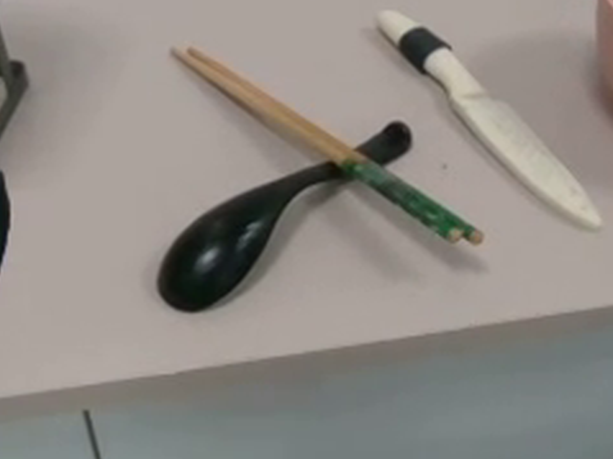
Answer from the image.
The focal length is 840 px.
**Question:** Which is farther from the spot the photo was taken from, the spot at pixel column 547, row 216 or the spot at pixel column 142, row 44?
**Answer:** The spot at pixel column 142, row 44.

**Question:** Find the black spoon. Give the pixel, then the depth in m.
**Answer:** column 216, row 252, 0.361 metres

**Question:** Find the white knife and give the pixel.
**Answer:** column 486, row 114

